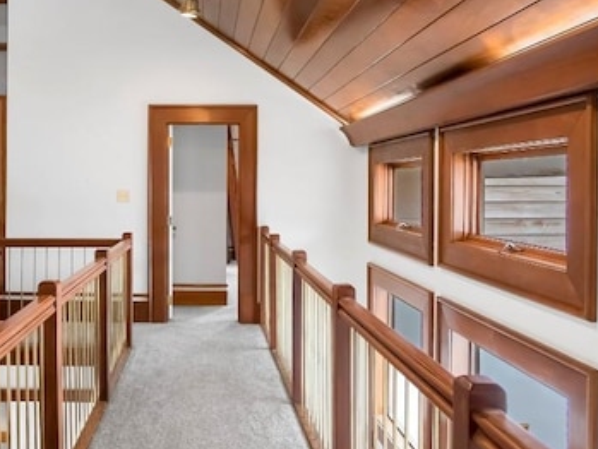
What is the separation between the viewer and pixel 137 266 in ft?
16.4

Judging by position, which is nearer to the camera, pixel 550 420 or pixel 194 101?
pixel 550 420

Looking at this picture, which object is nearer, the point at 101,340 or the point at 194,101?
the point at 101,340

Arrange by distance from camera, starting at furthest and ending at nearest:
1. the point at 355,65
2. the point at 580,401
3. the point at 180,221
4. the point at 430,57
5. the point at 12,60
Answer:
the point at 180,221
the point at 12,60
the point at 355,65
the point at 430,57
the point at 580,401

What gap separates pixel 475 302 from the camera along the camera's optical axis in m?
3.12

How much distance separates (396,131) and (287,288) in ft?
4.40

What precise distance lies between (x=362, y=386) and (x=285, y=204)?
3.28m

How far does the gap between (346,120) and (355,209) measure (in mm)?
848

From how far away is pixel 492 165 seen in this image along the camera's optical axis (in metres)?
3.26

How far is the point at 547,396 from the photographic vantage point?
2847 millimetres

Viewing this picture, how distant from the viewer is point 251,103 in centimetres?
506

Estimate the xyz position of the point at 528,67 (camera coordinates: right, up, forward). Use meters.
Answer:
(0.88, 0.62, 2.26)

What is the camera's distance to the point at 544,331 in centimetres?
254

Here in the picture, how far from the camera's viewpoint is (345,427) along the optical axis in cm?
218

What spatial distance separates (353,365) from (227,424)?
109 cm

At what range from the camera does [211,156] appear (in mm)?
6034

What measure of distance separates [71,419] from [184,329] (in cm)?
229

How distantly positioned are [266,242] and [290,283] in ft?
3.61

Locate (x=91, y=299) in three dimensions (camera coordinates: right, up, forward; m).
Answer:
(-1.16, -0.42, 2.88)

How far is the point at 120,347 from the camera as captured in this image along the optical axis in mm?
3792

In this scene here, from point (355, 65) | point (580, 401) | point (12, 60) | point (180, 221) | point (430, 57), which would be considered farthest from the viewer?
point (180, 221)

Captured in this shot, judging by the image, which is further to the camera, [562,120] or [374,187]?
[374,187]

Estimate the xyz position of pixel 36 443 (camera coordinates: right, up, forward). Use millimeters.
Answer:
(-1056, -884, 2068)
